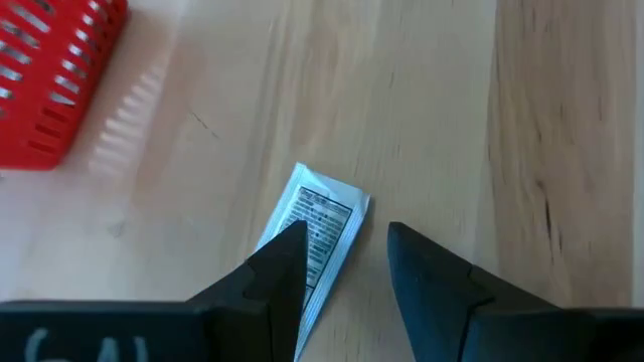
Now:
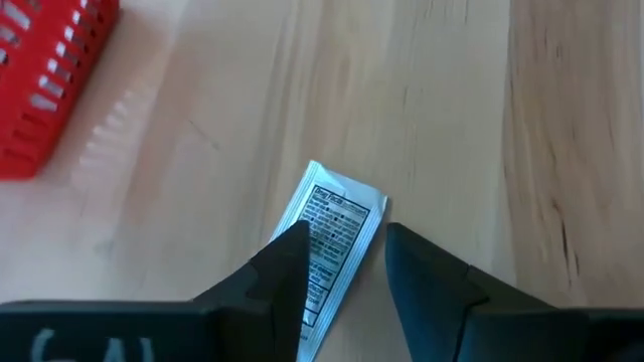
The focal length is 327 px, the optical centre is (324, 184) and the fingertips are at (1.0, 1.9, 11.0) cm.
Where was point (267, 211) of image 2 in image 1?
[257, 205]
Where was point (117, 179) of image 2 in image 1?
[126, 168]
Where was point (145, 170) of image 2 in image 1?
[150, 161]
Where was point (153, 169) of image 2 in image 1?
[157, 161]
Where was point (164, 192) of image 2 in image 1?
[167, 183]
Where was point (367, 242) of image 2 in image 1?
[350, 241]
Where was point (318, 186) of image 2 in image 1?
[304, 188]
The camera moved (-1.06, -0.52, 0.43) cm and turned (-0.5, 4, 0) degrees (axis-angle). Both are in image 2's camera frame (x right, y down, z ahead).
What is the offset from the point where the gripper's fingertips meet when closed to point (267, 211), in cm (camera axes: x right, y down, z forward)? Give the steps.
In image 1: (257, 205)
Lens distortion: small
Corrected for the turn = (257, 205) rotated by (0.5, -4, 0) degrees = (233, 202)
Shift in x = 233 - 267 = -34 px
Pixels from centre = 233 - 324 = -91 px
Depth = (focal length · move right - pixels from centre · move ahead) / shift = (327 · (-1.06) - (-91) · 0.43) / (-34) = (-346.62 - (-39.13)) / (-34) = -307.49 / (-34) = 9.0 cm
Right of the camera = (x - centre x) · depth / focal length = (267 - 324) · 9.0 / 327 = -1.6 cm
Down from the camera = (y - centre y) · depth / focal length = (211 - 184) · 9.0 / 327 = 0.7 cm
From the fingertips = (right, down, depth) - fingertips = (-1.6, 0.7, 9.0) - (1.0, 1.9, 11.0) = (-2.6, -1.2, -2.0) cm
If I closed now, would that point be between the fingertips? maybe
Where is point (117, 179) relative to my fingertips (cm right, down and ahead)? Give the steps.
In image 1: (126, 168)
Lens distortion: small
Corrected for the turn = (126, 168) rotated by (0.5, -4, 0) degrees = (93, 164)
Shift in x = 93 - 117 = -24 px
Pixels from centre = 93 - 324 = -231 px
Depth = (focal length · move right - pixels from centre · move ahead) / shift = (327 · (-1.06) - (-231) · 0.43) / (-24) = (-346.62 - (-99.33)) / (-24) = -247.29 / (-24) = 10.3 cm
Right of the camera = (x - centre x) · depth / focal length = (117 - 324) · 10.3 / 327 = -6.5 cm
Down from the camera = (y - centre y) · depth / focal length = (179 - 184) · 10.3 / 327 = -0.2 cm
From the fingertips = (right, down, depth) - fingertips = (-6.5, -0.2, 10.3) - (1.0, 1.9, 11.0) = (-7.5, -2.1, -0.7) cm
If I closed now, would that point be between the fingertips? no
